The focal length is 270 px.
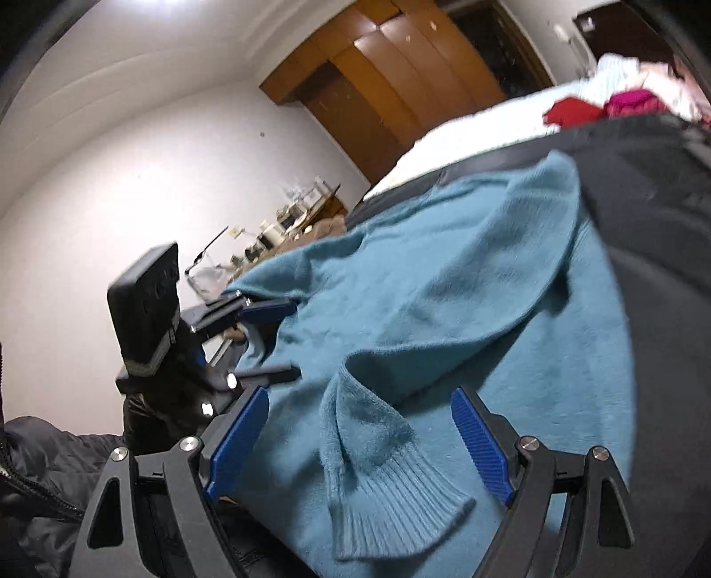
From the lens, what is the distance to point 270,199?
2601 millimetres

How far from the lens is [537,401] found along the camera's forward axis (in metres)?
0.124

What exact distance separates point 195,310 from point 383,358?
0.650ft

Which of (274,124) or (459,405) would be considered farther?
(274,124)

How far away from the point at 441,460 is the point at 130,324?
217 millimetres

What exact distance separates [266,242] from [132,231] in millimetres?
1147

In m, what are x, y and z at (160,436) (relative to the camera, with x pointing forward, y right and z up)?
(0.227, -0.228, -0.141)

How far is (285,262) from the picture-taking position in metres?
0.448

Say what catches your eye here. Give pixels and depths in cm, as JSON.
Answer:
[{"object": "teal sweater", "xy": [445, 289], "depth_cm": 22.0}]

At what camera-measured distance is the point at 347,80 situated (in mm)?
2852

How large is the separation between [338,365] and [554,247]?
22.2 cm

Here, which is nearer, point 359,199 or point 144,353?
point 144,353

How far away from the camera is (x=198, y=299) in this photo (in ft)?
6.075

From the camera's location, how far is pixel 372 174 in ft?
13.007

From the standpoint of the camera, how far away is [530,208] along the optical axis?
17.3cm

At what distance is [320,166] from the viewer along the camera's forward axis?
3.318 meters

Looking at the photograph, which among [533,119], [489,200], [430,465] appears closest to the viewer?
[430,465]

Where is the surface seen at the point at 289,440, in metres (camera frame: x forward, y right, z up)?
(0.230, -0.065, -0.119)
